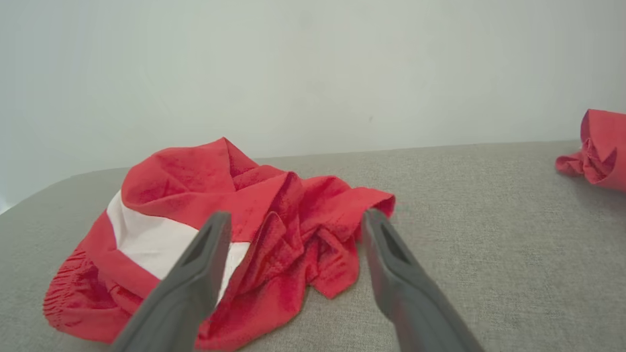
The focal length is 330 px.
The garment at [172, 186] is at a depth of 0.24 m.
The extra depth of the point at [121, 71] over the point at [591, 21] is 0.22 m.
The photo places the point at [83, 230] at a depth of 0.35 m.
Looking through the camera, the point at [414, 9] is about 0.49 m away.
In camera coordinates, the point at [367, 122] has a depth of 0.57 m.
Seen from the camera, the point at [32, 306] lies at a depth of 0.26 m.
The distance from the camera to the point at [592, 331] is 0.16 m.
